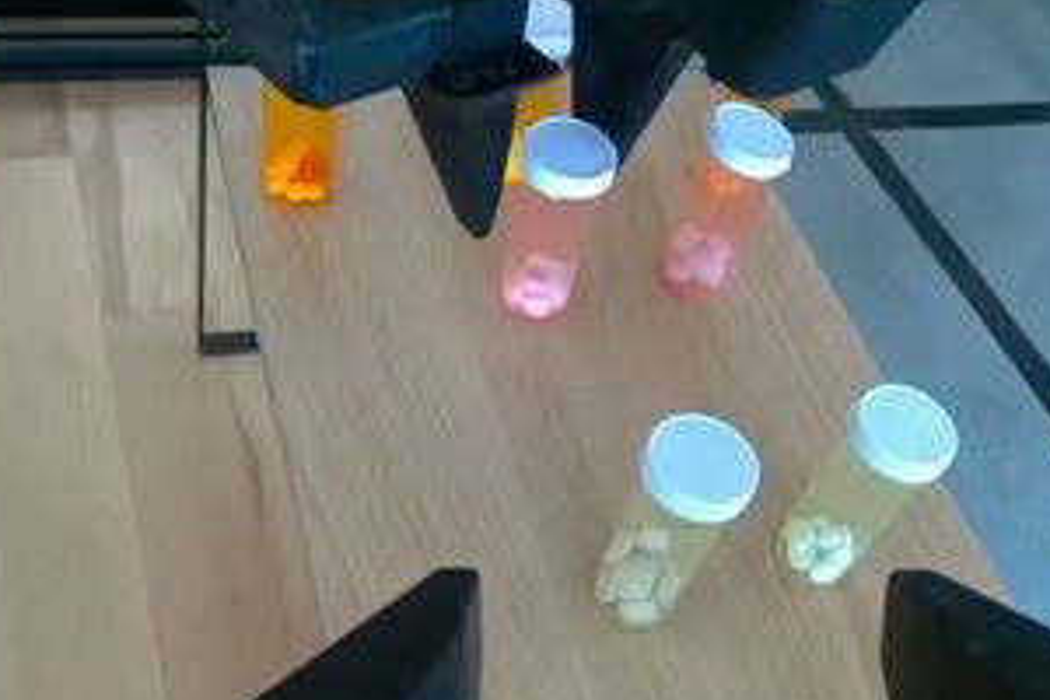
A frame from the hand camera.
nearest to cam (the white cap near x=701, y=467|the pink bottle near x=572, y=159) - the white cap
the white cap near x=701, y=467 span across - 2.7 centimetres
